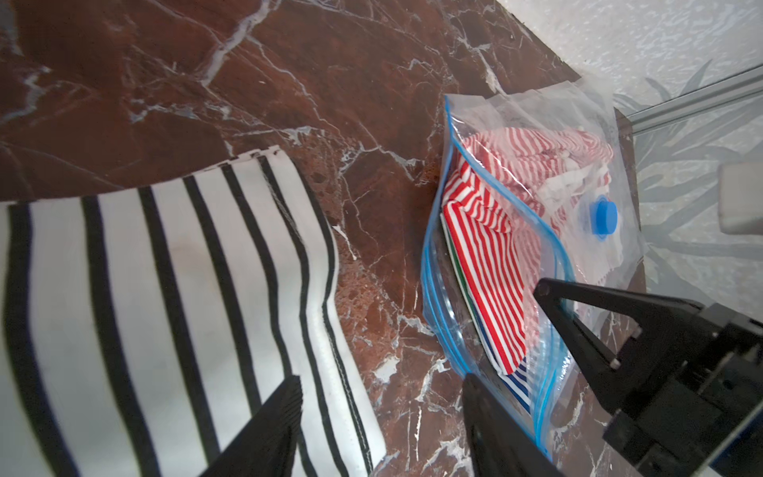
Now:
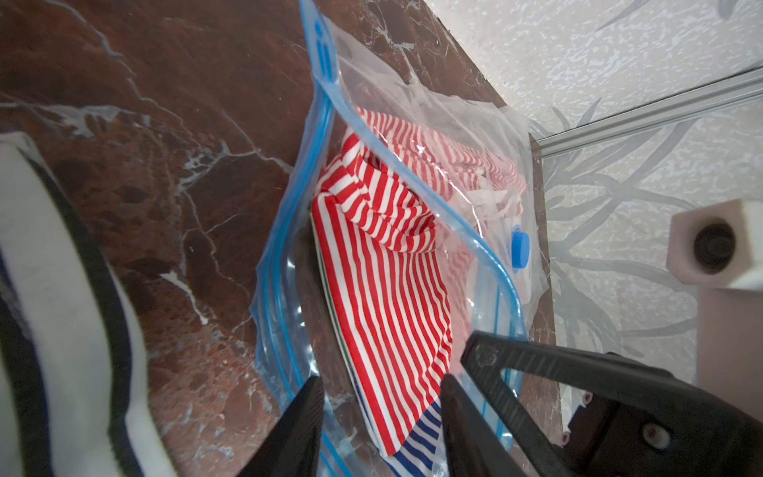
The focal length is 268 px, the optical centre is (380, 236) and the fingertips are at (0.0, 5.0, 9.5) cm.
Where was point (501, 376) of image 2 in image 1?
[559, 303]
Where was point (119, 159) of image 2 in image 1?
[312, 157]
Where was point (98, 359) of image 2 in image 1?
[324, 263]
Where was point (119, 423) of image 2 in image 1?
[325, 302]
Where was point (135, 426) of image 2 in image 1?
[330, 308]
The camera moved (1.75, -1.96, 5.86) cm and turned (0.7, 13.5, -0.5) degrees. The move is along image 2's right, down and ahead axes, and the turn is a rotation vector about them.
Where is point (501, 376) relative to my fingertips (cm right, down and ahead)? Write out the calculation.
In image 1: (559, 303)
Lens distortion: small
Without the rotation = (559, 303) rotated by (-0.7, -13.5, 0.5) degrees = (479, 300)
Shift in y = 300 - 376 = -76 px
Pixels from centre = 300 - 236 = 64 px
Depth = (focal length * move down - pixels from centre * move ahead) / shift = (268 * (-1.96) - 64 * 5.86) / (-76) = (-525.28 - 375.04) / (-76) = -900.32 / (-76) = 11.8 cm
Right of the camera: about 5.4 cm
Down from the camera: about 5.8 cm
From the fingertips = (right, down, depth) - fingertips = (5.4, 5.8, 11.8) - (0.0, 5.0, 9.5) = (5.4, 0.8, 2.3) cm
Between the fingers? no
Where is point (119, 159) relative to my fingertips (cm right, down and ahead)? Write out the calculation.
In image 1: (312, 157)
Lens distortion: small
Without the rotation = (312, 157) rotated by (-0.7, -13.5, 0.5) degrees = (240, 152)
Shift in x = 240 - 119 = 121 px
Pixels from centre = 240 - 380 = -140 px
Depth = (focal length * move right - pixels from centre * move ahead) / shift = (268 * 1.75 - (-140) * 5.86) / 121 = (469 - (-820.4)) / 121 = 1289.4 / 121 = 10.7 cm
Right of the camera: about -10.5 cm
Down from the camera: about -2.9 cm
From the fingertips = (right, down, depth) - fingertips = (-10.5, -2.9, 10.7) - (0.0, 5.0, 9.5) = (-10.5, -7.9, 1.2) cm
Between the fingers? no
